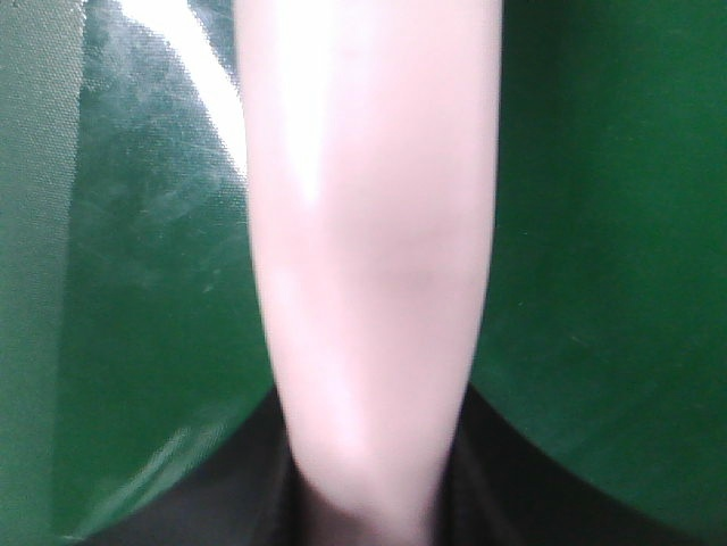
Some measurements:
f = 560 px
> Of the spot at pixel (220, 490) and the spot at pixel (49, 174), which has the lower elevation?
The spot at pixel (49, 174) is lower.
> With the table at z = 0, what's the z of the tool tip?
I'd estimate 0.085 meters.
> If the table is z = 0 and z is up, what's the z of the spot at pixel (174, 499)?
It's 0.135 meters up.
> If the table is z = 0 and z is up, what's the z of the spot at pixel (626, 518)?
It's 0.137 meters up.
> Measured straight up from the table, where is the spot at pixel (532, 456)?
It's 0.123 meters up.
